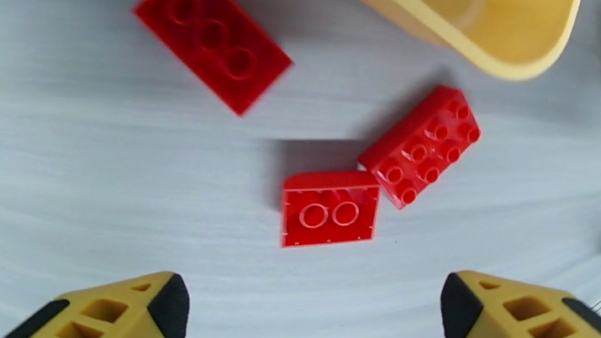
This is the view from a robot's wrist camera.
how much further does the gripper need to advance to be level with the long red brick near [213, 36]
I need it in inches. Roughly 3.1 in.
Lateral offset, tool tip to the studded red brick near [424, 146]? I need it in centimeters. Best guess: 5.7 cm right.
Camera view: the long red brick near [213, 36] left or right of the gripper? My answer: left.
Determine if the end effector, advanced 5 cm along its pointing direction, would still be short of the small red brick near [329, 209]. yes
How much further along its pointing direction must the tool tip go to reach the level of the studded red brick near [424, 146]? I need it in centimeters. Close to 8.6 cm.
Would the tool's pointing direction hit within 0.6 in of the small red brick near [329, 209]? no
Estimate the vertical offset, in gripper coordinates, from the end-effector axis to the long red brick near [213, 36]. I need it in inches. It's 2.2 in up in the gripper's frame.
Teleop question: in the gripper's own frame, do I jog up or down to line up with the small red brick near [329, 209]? Go down.
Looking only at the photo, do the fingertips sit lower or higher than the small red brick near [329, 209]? The fingertips are lower in the photo.
